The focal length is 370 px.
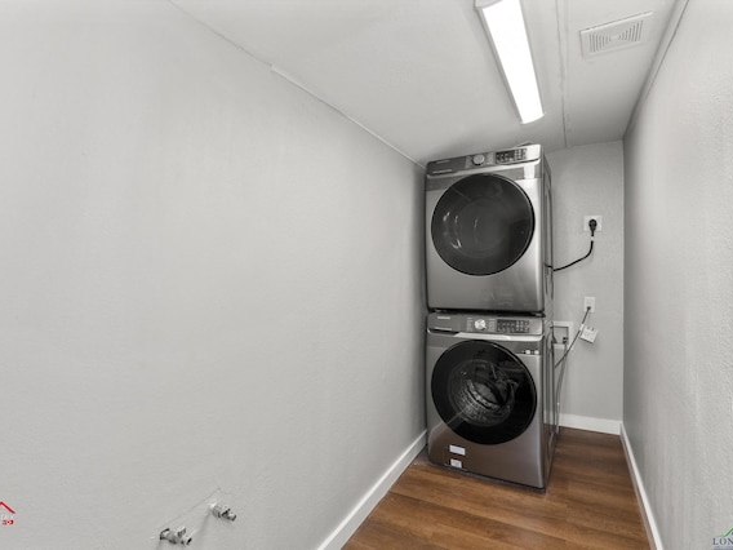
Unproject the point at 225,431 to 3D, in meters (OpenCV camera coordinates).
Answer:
(-0.45, 0.50, 1.17)

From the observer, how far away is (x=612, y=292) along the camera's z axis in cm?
277

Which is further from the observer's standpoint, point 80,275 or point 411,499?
point 411,499

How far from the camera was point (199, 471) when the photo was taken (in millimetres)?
1092

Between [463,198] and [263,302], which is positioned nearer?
[263,302]

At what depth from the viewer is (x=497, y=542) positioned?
5.71ft

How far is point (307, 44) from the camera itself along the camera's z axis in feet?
4.13

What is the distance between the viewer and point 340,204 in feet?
5.71

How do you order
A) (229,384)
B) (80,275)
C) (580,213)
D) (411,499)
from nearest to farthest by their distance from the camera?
(80,275)
(229,384)
(411,499)
(580,213)

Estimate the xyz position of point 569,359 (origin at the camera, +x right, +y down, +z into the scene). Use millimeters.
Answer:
(1573, 656, 2920)

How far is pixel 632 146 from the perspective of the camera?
7.43 feet

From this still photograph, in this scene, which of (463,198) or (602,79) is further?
(463,198)

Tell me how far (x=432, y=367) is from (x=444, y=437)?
434 millimetres

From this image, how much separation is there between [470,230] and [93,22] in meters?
1.99

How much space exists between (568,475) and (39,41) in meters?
2.97

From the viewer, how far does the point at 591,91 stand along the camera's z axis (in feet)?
6.07

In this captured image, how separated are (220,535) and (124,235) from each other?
3.12ft

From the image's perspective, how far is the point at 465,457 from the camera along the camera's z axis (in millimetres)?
2273

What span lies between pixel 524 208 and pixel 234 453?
1883mm

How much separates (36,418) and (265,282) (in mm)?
706

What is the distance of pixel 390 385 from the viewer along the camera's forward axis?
86.5 inches

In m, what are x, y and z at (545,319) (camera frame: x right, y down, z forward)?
(1.04, 0.26, 2.20)

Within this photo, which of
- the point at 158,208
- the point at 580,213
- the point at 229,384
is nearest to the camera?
the point at 158,208
